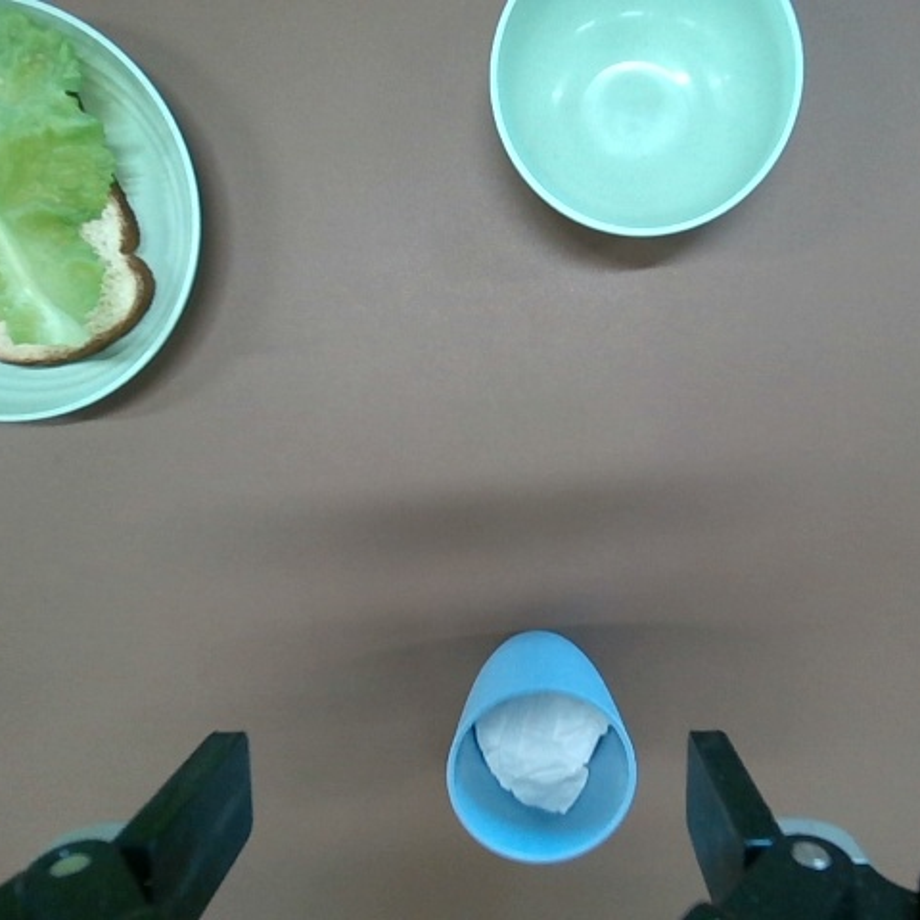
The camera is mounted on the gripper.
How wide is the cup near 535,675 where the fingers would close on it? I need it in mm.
I'd estimate 82 millimetres.
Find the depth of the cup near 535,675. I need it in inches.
Somewhere near 12.7 inches.
